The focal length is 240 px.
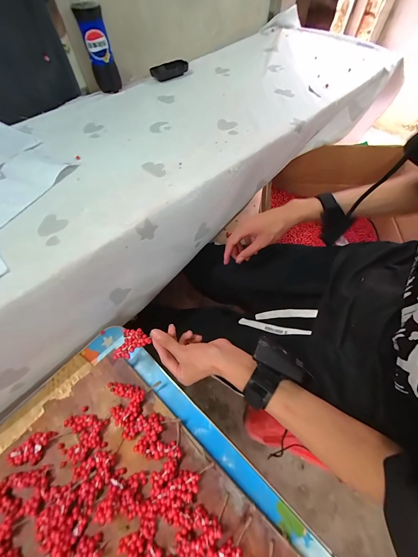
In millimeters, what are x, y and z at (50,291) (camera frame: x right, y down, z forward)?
(-223, 16, 343)

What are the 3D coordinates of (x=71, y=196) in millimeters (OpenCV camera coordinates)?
(-238, -145, 409)

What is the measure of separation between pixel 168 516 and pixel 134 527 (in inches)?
1.91

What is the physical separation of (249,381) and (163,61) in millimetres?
838

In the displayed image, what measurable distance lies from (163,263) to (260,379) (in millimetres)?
280

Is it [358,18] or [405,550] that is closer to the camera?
[405,550]

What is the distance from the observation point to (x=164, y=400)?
0.436 metres

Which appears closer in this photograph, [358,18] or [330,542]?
[330,542]

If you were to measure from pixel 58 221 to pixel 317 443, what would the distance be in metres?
0.465

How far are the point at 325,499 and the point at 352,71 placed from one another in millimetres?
1260

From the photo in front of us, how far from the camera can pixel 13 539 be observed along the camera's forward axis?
0.349 meters

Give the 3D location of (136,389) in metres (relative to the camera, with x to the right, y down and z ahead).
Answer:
(-0.121, 0.182, 0.423)

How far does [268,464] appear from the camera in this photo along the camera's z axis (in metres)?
0.825

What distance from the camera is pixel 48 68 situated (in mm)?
526

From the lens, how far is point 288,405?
32.0cm

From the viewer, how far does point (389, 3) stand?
1.334m

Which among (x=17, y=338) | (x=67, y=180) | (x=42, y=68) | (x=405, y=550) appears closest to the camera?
(x=405, y=550)

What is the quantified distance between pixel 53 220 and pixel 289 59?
0.852 m

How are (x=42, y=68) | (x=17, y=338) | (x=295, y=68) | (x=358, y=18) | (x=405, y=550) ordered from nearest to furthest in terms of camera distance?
(x=405, y=550), (x=17, y=338), (x=42, y=68), (x=295, y=68), (x=358, y=18)

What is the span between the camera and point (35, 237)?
1.197ft

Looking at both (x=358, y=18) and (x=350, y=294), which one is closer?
(x=350, y=294)

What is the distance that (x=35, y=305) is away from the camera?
0.340 meters

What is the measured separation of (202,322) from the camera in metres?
0.571
